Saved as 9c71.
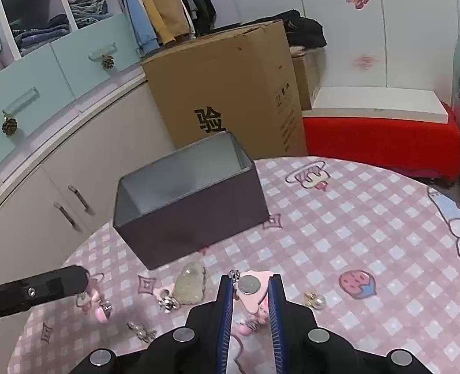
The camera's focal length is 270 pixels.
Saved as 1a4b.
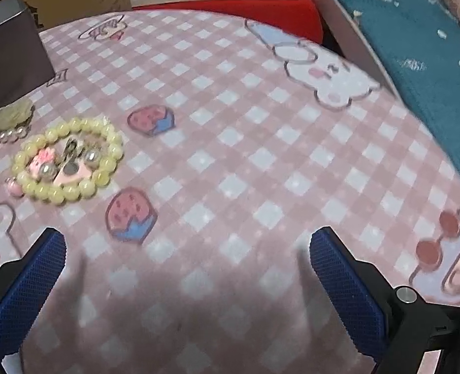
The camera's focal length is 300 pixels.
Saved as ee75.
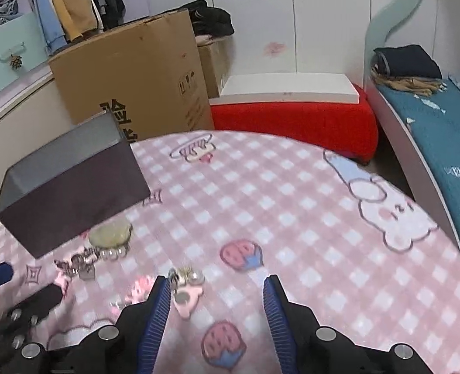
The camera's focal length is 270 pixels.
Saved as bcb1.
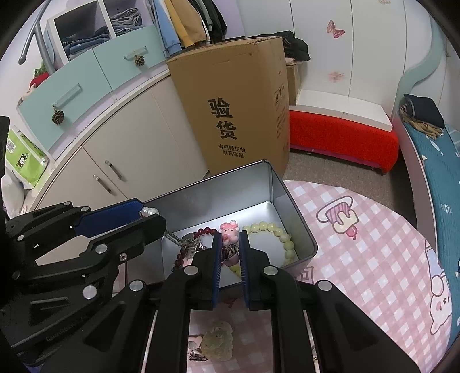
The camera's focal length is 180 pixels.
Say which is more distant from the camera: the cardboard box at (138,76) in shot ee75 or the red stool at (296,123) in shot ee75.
The red stool.
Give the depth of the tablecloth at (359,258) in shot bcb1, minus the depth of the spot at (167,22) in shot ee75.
-58.4 cm.
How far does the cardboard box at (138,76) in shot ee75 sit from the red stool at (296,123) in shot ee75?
72.0 cm.
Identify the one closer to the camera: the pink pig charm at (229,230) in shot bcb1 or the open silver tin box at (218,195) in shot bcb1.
The pink pig charm.
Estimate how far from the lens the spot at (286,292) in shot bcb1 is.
6.4 cm.
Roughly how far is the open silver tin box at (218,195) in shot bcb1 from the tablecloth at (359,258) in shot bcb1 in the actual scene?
16.4 cm.
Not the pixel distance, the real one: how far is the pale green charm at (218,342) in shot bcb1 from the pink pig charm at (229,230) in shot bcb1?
11.0 cm.
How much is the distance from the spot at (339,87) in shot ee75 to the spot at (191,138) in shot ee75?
108.7 cm.
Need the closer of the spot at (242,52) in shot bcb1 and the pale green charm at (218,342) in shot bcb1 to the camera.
The pale green charm at (218,342) in shot bcb1.
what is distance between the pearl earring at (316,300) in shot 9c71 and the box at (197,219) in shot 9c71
13.0 cm.
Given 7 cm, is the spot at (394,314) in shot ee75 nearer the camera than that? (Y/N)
N.
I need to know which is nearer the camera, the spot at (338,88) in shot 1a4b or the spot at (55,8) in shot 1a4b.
The spot at (338,88) in shot 1a4b.
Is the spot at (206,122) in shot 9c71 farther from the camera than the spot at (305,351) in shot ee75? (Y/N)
Y.
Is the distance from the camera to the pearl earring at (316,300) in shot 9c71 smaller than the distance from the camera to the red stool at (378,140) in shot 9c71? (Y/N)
Y.
